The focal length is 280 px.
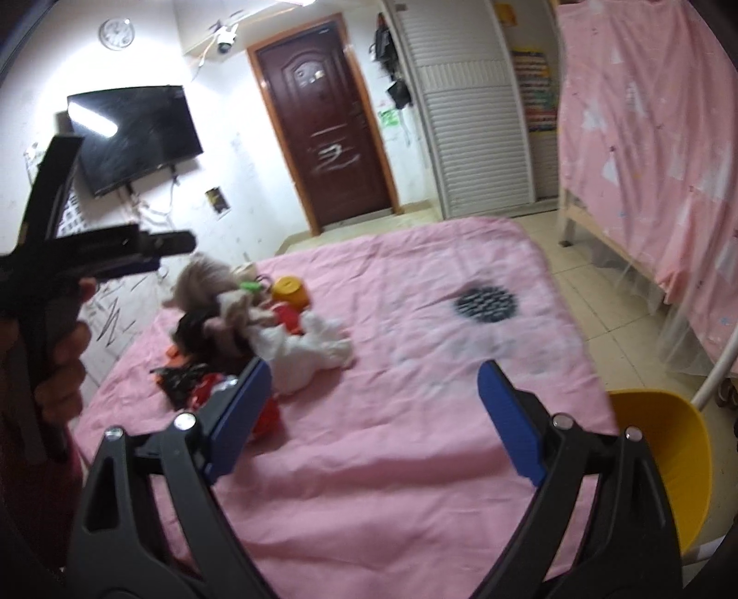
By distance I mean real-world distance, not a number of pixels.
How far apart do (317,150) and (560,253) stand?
7.160 feet

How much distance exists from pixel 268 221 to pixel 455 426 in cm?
263.8

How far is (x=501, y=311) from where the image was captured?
20.9 cm

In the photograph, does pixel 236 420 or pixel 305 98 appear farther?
pixel 305 98

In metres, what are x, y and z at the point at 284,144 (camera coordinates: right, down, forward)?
(-0.817, -1.329, 2.252)

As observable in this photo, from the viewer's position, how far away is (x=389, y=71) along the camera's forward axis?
5.205 ft

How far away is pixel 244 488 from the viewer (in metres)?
0.131

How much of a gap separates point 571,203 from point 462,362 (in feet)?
5.364

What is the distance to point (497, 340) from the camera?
0.184 metres

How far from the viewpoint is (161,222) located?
1159 mm

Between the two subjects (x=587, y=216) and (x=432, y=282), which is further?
(x=587, y=216)

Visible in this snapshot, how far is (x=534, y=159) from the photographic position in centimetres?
175.5

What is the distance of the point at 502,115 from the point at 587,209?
3.074 ft

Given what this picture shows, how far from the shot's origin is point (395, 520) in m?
0.104

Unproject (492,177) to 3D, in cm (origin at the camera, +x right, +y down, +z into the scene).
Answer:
(86.6, -83.3, 183.6)

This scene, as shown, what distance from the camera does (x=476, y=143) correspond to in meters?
1.700

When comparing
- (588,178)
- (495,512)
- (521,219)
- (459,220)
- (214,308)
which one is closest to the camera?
(495,512)
